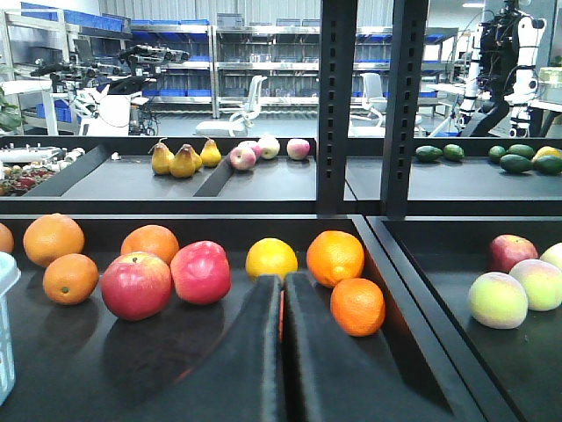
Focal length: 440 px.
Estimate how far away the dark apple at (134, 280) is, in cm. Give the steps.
Real size ≈ 9.2 cm
Opposite edges: (126, 254), (147, 317)
Apparent size = sqrt((147 - 126)^2 + (317 - 254)^2) = 66 px
Depth = focal length * real size / apparent size = 440 * 9.2 / 66 = 61.3 cm
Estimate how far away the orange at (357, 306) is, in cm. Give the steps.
Real size ≈ 7.4 cm
Opposite edges: (357, 278), (357, 336)
Apparent size = 336 - 278 = 58 px
Depth = focal length * real size / apparent size = 440 * 7.4 / 58 = 56.1 cm
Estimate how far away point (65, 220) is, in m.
0.762
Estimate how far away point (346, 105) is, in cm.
79.6
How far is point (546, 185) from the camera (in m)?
1.301
